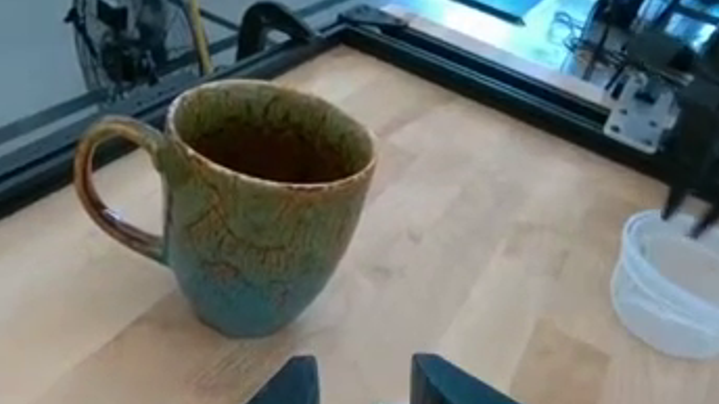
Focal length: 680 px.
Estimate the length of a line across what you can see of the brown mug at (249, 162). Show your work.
True size ≈ 12.3 cm
Endpoints: (158, 260), (312, 95)
Apparent size = √((312 − 158)² + (260 − 95)²) = 226 px
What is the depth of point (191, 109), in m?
0.346
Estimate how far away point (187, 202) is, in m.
0.317
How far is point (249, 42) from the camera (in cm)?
70.5
